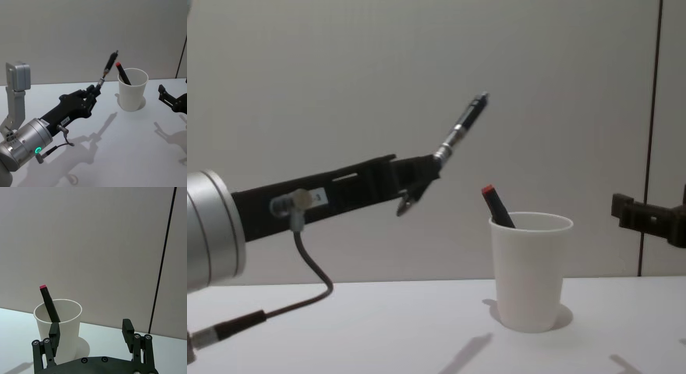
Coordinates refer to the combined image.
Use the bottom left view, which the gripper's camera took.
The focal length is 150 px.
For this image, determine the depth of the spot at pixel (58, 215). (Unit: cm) Around 35.1 cm
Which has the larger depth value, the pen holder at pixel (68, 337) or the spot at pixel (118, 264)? The spot at pixel (118, 264)
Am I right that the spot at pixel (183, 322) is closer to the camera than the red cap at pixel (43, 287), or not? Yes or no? No
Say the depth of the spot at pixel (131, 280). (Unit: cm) Around 36.2 cm
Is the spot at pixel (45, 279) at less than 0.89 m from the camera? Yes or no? Yes
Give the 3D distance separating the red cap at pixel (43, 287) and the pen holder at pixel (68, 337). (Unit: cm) Around 10.9 cm
